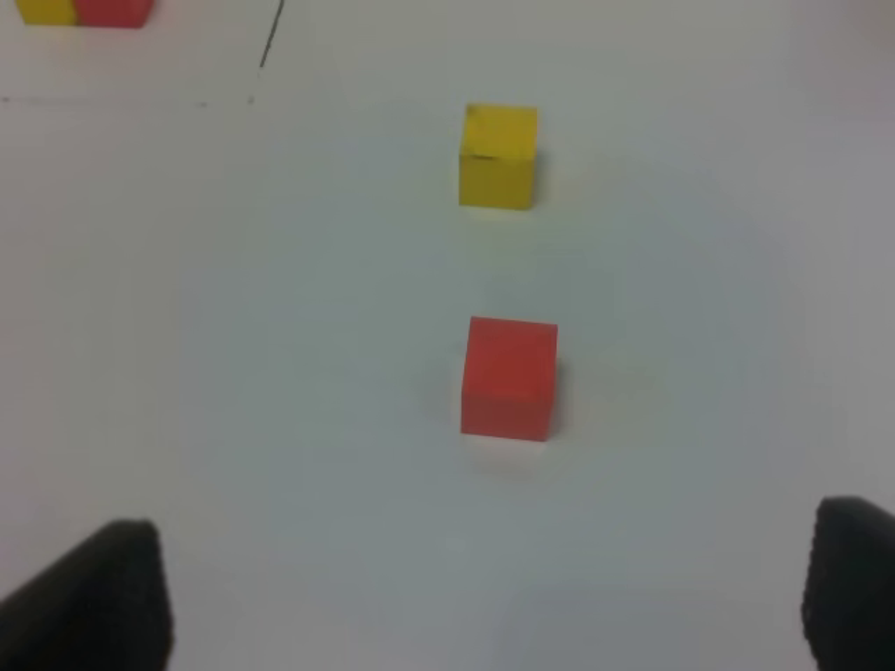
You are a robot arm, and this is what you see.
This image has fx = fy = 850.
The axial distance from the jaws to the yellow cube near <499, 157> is 35.3 cm.
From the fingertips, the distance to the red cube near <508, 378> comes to 25.2 cm.
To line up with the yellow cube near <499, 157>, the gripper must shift right.
